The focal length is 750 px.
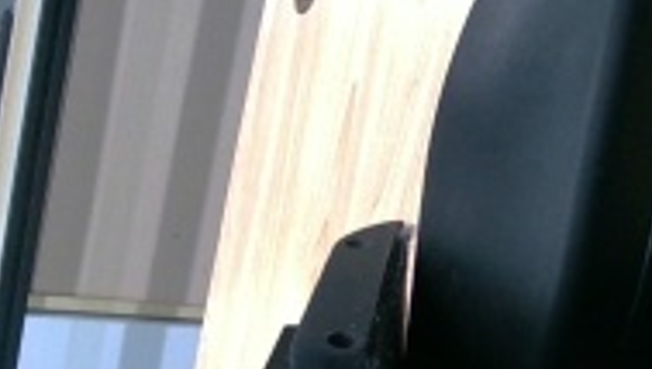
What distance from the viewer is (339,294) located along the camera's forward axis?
0.083m

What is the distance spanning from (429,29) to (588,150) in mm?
268

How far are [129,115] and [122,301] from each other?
1.170ft

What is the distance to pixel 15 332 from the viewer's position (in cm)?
111.9

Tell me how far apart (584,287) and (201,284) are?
1556 mm

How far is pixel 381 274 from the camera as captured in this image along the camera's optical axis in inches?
3.46

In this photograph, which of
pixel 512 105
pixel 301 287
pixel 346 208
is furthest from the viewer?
pixel 301 287

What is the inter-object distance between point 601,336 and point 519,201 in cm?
1.4

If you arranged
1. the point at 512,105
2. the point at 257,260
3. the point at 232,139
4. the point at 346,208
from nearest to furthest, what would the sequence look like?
1. the point at 512,105
2. the point at 346,208
3. the point at 257,260
4. the point at 232,139

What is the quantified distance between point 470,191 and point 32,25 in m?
1.385

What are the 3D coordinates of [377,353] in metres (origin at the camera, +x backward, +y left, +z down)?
(-0.076, -0.005, 0.017)

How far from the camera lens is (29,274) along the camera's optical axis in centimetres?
112.8

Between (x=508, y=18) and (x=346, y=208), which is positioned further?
(x=346, y=208)

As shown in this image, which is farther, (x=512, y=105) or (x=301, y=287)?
(x=301, y=287)

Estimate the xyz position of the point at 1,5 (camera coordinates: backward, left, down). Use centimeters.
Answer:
(-192.7, 74.1, -41.3)

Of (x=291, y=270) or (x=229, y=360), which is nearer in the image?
(x=291, y=270)

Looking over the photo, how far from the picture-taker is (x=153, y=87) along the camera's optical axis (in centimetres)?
153.0

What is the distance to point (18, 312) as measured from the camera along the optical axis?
112.0cm

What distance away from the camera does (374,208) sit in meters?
0.340

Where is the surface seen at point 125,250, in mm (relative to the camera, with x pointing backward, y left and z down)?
(-1514, 375, 128)

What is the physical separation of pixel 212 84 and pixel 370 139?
1258mm

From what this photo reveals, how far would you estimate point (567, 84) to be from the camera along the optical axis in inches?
2.44

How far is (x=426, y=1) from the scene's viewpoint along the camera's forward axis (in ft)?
1.065
